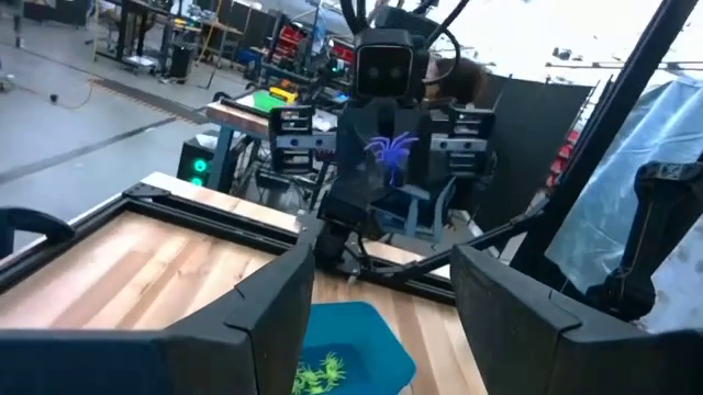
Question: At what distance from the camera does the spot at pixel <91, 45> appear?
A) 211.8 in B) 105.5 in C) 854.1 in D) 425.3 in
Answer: A) 211.8 in

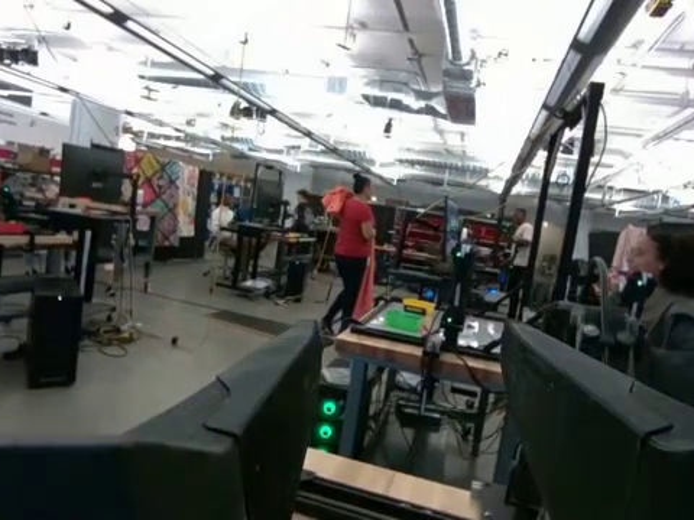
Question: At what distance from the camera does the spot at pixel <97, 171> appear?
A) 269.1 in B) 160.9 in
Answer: B) 160.9 in

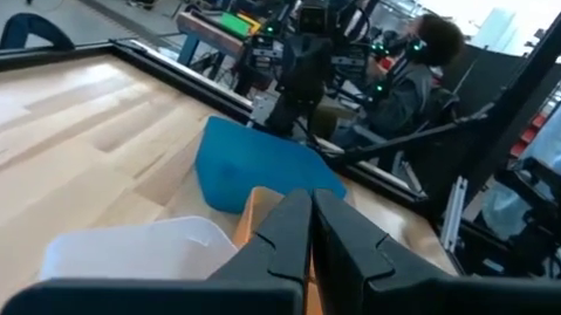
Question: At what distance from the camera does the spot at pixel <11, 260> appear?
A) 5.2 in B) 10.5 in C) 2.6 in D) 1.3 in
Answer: B) 10.5 in

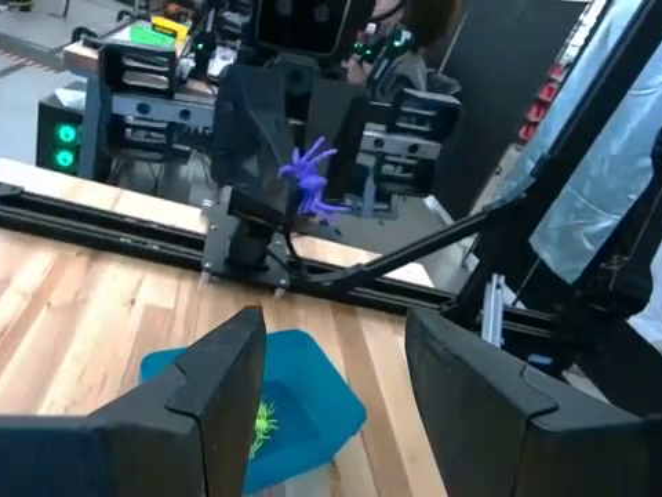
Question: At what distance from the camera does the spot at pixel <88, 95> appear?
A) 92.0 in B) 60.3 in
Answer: B) 60.3 in

